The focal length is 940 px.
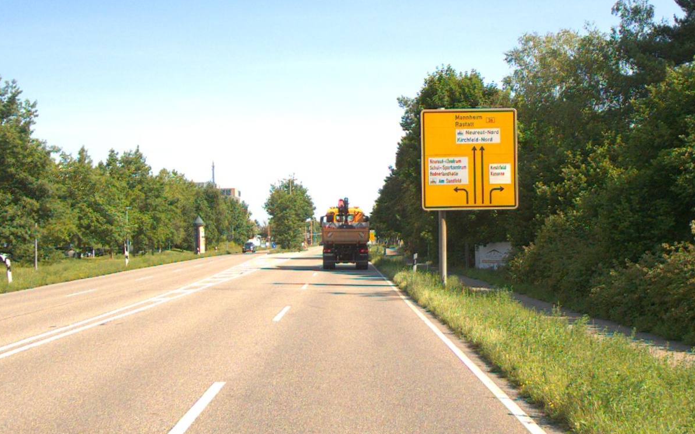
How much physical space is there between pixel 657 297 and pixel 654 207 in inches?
195

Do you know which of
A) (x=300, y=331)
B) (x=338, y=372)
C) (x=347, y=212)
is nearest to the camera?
(x=338, y=372)

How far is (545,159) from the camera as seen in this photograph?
43.1 m

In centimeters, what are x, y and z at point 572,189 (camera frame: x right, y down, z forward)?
(800, -92, 3334)

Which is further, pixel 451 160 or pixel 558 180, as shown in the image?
pixel 558 180

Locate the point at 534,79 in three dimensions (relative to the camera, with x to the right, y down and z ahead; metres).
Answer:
(9.35, -6.58, 47.16)

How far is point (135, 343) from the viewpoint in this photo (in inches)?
543

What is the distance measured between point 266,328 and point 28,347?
166 inches

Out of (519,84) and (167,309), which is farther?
(519,84)

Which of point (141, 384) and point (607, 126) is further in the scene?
point (607, 126)

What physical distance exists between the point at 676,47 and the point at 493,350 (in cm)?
2643

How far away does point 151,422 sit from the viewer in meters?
7.85

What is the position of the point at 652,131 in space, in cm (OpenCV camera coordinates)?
(738, -197, 2270)

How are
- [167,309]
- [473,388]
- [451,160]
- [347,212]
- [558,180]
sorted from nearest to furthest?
1. [473,388]
2. [167,309]
3. [451,160]
4. [558,180]
5. [347,212]

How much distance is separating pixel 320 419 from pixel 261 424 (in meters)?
0.54

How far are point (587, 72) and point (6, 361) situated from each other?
34387 mm

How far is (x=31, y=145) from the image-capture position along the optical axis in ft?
190

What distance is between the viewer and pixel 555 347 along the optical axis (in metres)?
10.6

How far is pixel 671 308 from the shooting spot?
670 inches

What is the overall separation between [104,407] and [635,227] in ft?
52.2

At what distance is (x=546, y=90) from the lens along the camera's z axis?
44450mm

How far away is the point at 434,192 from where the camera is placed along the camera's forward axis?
31.8 meters

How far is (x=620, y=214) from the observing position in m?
21.8
